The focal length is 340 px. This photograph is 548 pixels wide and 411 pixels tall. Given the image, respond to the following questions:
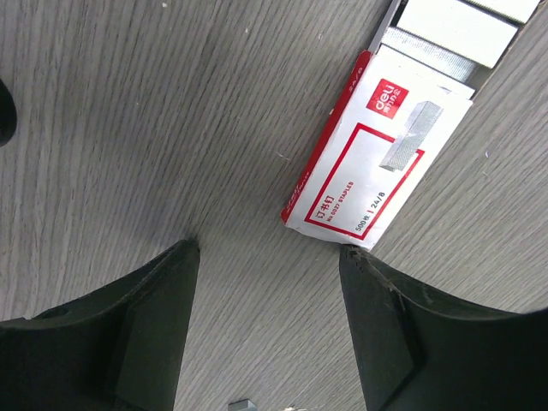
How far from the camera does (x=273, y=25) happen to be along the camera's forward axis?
0.345ft

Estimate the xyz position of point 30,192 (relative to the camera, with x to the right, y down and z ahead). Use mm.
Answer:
(-100, -6, 135)

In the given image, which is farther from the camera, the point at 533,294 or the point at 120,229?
the point at 533,294

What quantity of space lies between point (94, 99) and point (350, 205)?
0.326 feet

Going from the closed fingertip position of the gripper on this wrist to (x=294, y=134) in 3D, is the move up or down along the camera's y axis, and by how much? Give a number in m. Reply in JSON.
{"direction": "up", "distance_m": 0.045}

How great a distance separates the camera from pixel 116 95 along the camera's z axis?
11.6cm

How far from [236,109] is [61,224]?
93 millimetres

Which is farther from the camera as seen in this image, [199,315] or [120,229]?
[199,315]

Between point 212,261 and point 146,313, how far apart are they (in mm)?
68

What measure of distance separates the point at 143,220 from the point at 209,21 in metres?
0.083

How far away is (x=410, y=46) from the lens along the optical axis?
0.099 metres

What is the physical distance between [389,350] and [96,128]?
0.397 feet

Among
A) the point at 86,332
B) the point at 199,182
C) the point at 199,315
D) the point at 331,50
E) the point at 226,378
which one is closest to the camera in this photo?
the point at 86,332

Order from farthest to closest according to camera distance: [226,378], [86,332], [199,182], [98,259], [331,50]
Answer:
[226,378] → [98,259] → [199,182] → [331,50] → [86,332]

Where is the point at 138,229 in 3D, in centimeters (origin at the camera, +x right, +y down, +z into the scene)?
(-5.9, 0.9, 14.6)

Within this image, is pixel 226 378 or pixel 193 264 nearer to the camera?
pixel 193 264

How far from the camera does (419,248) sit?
0.154 metres

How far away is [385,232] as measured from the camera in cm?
14.9

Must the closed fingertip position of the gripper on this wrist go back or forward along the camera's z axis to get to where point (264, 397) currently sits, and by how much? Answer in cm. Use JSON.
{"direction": "forward", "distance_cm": 7.0}

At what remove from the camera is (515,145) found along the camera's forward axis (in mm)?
128

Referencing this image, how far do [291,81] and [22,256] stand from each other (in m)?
0.144

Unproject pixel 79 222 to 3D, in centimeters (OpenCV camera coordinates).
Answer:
(-8.4, 0.6, 14.4)

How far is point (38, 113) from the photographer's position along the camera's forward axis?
0.119 meters

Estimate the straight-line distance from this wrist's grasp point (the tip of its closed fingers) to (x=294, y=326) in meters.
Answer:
0.059

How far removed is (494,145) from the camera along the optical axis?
0.128 meters

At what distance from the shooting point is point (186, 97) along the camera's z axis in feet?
0.383

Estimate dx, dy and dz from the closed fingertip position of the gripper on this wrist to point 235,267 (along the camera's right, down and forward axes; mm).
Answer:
(-15, 10, 9)
